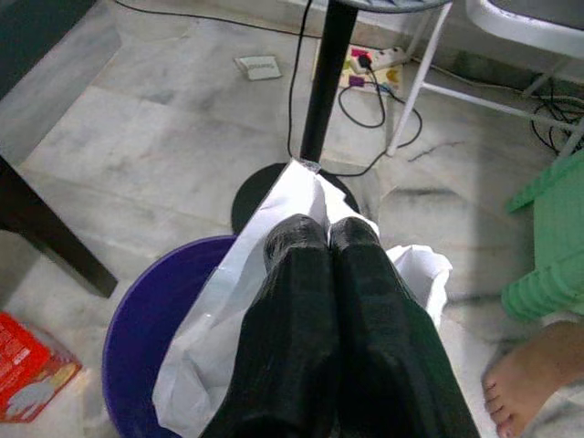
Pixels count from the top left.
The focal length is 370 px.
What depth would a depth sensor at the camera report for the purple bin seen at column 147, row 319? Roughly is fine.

48 centimeters

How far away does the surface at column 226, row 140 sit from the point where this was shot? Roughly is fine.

92 centimeters

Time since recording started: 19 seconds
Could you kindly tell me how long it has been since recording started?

It has been 19 seconds since recording started.

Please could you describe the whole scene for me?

A black gripper points down over a large piece of white paper-like material and a purple container on a pale marble-look floor. Around it are furniture legs, a green plastic object, a red packet, and black cables running to a power strip. Part of a person's bare foot shows at the lower right.

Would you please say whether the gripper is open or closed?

It looks closed.

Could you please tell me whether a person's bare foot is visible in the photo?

Yes, a bare foot is visible.

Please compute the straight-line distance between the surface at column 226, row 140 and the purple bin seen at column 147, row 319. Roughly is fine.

55 centimeters

